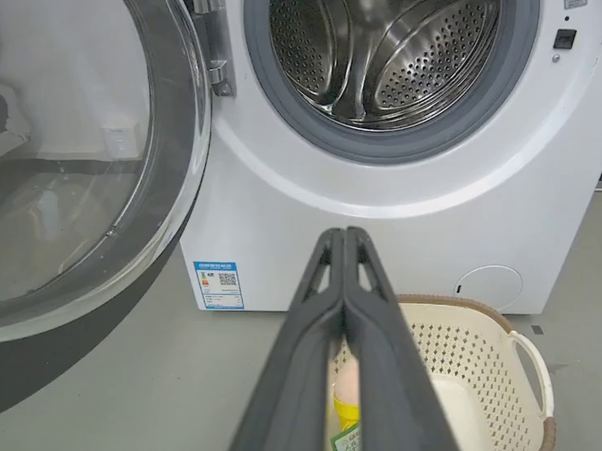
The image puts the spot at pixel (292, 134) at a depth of 53.2 cm.
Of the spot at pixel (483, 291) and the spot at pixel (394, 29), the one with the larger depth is the spot at pixel (394, 29).
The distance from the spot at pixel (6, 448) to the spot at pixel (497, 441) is 66.6 cm.
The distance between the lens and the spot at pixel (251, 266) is 65.0 cm.
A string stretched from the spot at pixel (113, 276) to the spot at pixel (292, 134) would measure 29.6 cm.
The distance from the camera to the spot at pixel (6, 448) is 59.0 cm.
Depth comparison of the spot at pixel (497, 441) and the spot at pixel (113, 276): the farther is the spot at pixel (497, 441).
